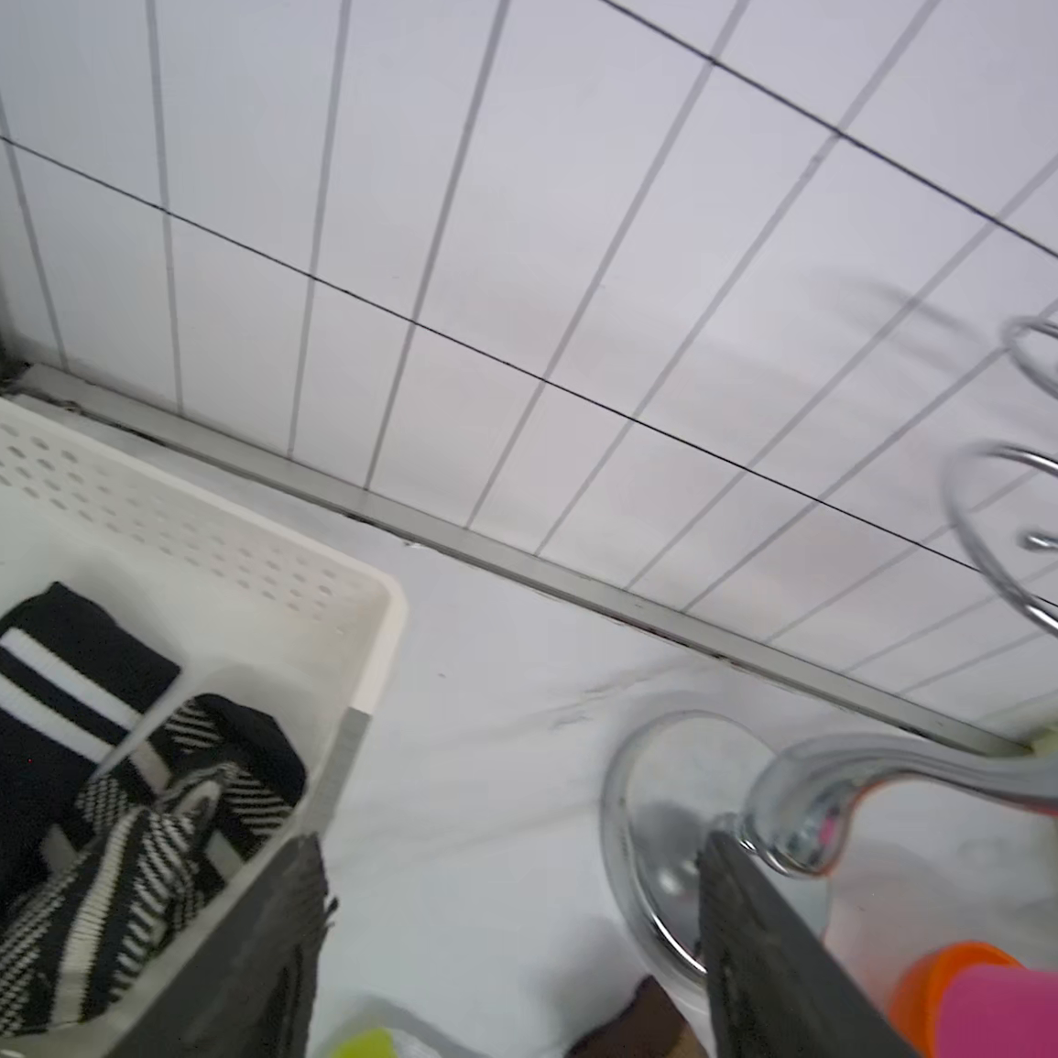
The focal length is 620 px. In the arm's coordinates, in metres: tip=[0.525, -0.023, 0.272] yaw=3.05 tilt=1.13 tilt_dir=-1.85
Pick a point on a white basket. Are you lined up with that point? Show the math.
White basket: pixel (149, 501)
Going straight down, the gripper lands at: (294, 945)
Gap right in the image ≈ -0.110 m
Gap up in the image ≈ 0.175 m
Image right, in the arm's axes = (cos(yaw), sin(yaw)) = (cos(3.05), sin(3.05)) = (-0.996, 0.091)
Image up, in the arm's axes = (-sin(yaw), cos(yaw)) = (-0.091, -0.996)
Move = gap right × image right + gap up × image up = -0.110 × (-0.996, 0.091) + 0.175 × (-0.091, -0.996) = (0.094, -0.184) m
Goal = tip + move = (0.525, -0.023) + (0.094, -0.184) = (0.619, -0.207) m
Distance to move = √(0.094² + (-0.184)²) = 0.207 m
Lined up (within 0.02 m)? 0.207 ≥ 0.02, so no
